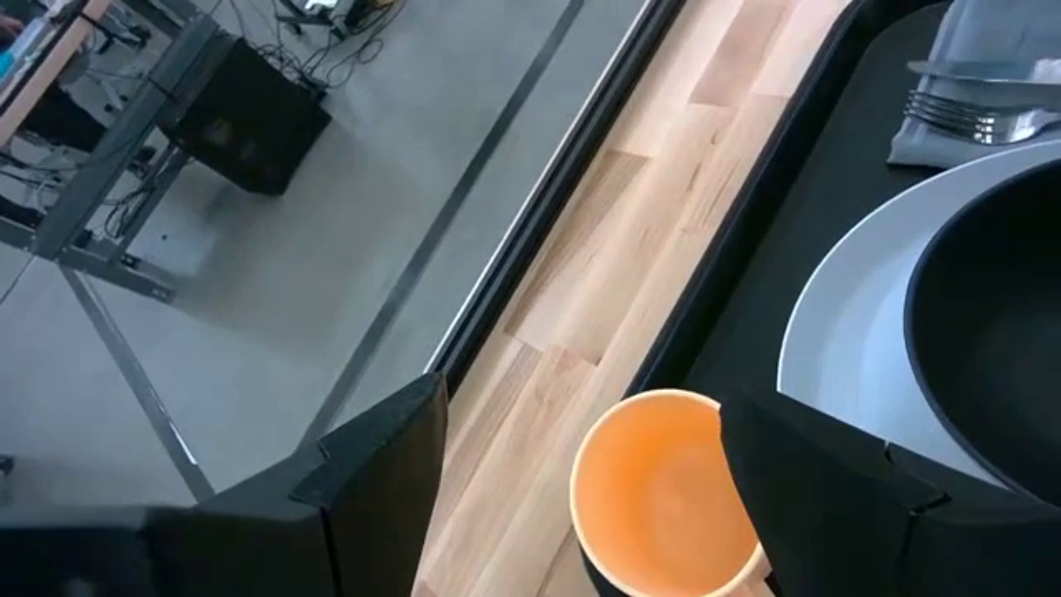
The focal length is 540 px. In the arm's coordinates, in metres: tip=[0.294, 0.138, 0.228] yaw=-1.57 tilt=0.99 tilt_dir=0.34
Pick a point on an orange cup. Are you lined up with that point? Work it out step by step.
Orange cup: at (654, 496)
Spot straight below the gripper: (749, 541)
Error right in the picture ~ -0.043 m
Error up in the picture ~ 0.024 m
Picture right, in the arm's axes = (cos(yaw), sin(yaw)) = (cos(-1.57), sin(-1.57)) = (0.001, -1.000)
Picture up, in the arm's axes = (-sin(yaw), cos(yaw)) = (1.000, 0.001)
Move = error right * picture right + error up * picture up = -0.043 * (0.001, -1.000) + 0.024 * (1.000, 0.001) = (0.024, 0.043) m
New position = tip + move = (0.294, 0.138) + (0.024, 0.043) = (0.318, 0.181) m
Distance to move = sqrt(0.024**2 + 0.043**2) = 0.049 m
Lined up (within 0.02 m)? 0.049 >= 0.02, so no
